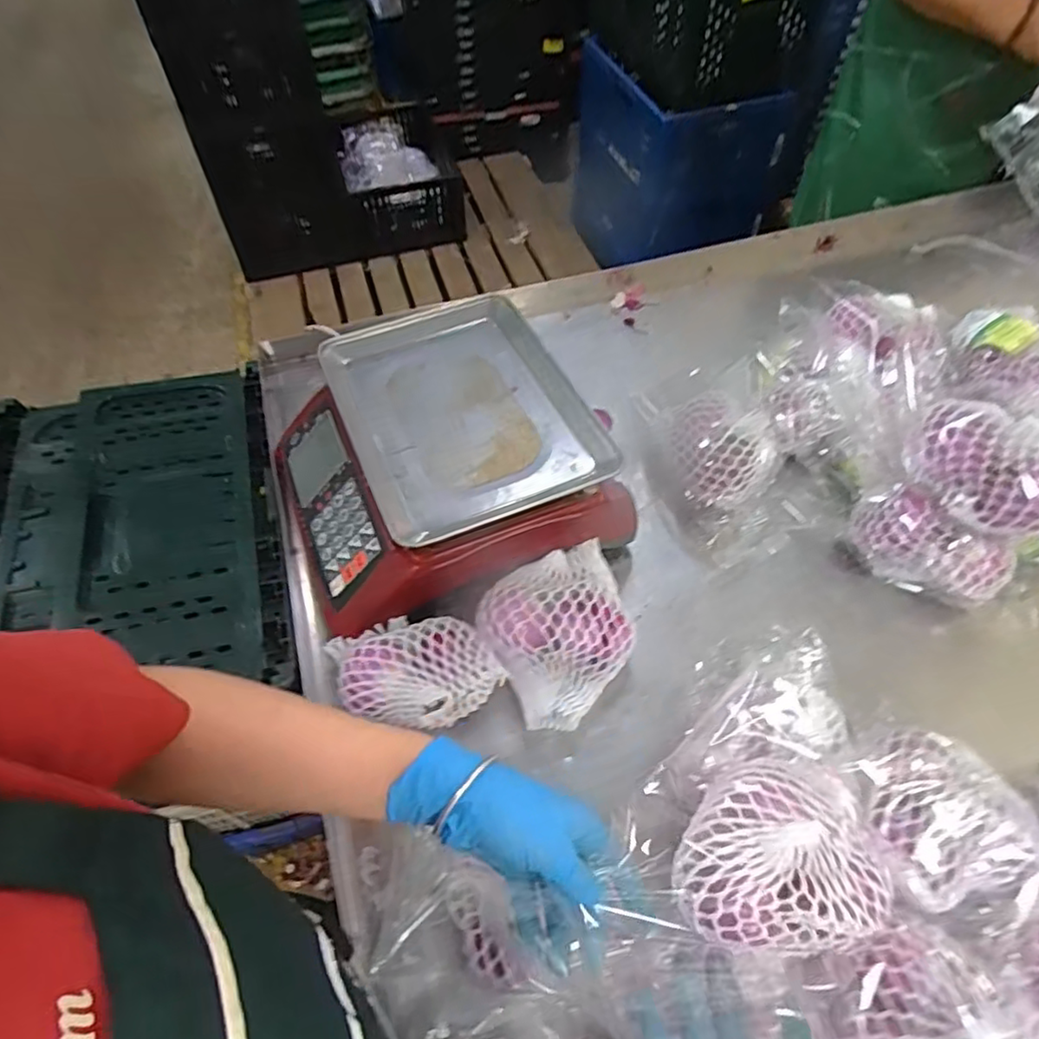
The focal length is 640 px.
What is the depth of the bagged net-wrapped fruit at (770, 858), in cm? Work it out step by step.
Edge pixels: (670, 880), (895, 880)
Physical size: about 15.9 cm
Size in pixels = 895 - 670 = 225 px
Distance from the camera = focal length * physical size / size in pixels = 640 * 15.9 / 225 = 45.2 cm
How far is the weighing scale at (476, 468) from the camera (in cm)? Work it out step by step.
Edge pixels: (295, 524), (606, 422)
Physical size: about 36.7 cm
Size in pixels = sqrt((606 - 295)^2 + (524 - 422)^2) = 327 px
Distance from the camera = focal length * physical size / size in pixels = 640 * 36.7 / 327 = 71.8 cm
